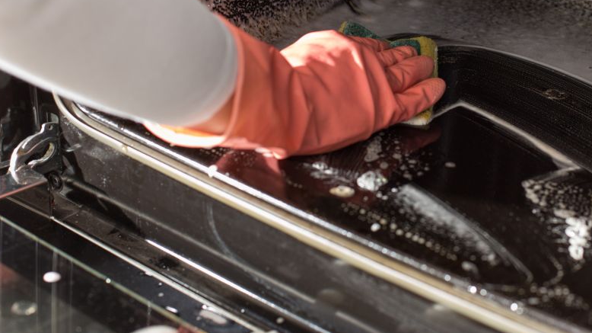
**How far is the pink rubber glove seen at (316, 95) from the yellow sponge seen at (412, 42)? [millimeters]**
171

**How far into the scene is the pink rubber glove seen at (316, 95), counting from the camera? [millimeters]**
1107

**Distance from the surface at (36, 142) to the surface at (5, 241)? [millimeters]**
81

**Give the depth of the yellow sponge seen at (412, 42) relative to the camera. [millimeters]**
1259

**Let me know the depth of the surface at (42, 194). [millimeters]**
1151

